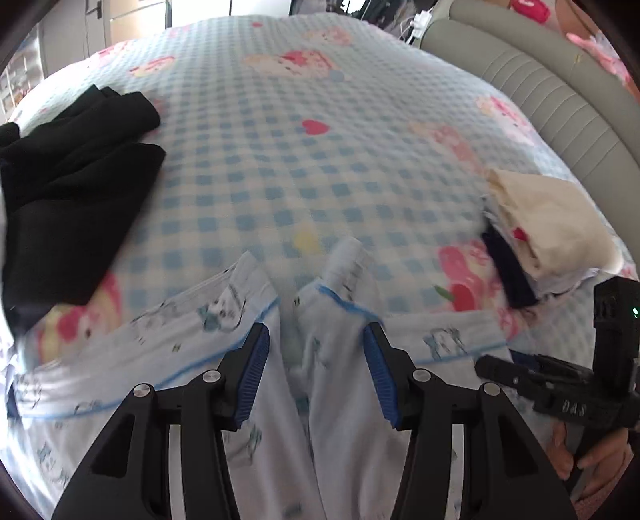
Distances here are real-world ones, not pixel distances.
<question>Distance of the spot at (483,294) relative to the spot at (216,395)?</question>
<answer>The Euclidean distance from the spot at (216,395) to the spot at (483,294) measures 23.5 centimetres.</answer>
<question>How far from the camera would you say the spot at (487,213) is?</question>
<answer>The spot at (487,213) appears at a camera distance of 24.2 centimetres.</answer>
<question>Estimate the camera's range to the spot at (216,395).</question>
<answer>The distance from the camera to the spot at (216,395) is 7.1 centimetres.</answer>
